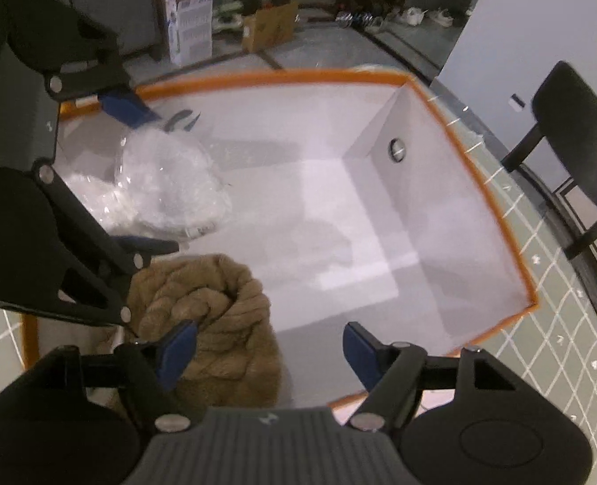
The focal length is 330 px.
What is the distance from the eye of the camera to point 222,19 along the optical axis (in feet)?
5.150

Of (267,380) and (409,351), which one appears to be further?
(267,380)

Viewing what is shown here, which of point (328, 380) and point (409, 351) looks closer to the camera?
point (409, 351)

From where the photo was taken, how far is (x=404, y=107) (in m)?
0.273

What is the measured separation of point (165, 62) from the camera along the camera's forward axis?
1.477 metres

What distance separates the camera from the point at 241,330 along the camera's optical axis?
192mm

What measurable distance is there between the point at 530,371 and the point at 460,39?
1841 mm

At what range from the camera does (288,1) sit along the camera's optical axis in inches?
66.17

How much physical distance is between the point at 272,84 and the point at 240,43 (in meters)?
1.774

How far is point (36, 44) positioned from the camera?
3.21 inches

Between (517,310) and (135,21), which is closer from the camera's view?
(517,310)

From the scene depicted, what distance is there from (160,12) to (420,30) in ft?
6.726

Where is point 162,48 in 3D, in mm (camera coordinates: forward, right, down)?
(1437, -706, -1045)

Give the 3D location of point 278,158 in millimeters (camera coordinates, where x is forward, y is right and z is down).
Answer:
(309, -18, -80)

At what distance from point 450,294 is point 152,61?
1.827m

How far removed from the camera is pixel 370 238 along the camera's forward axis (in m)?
0.308

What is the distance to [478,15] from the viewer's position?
1241 millimetres

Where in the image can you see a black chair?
[577,149]
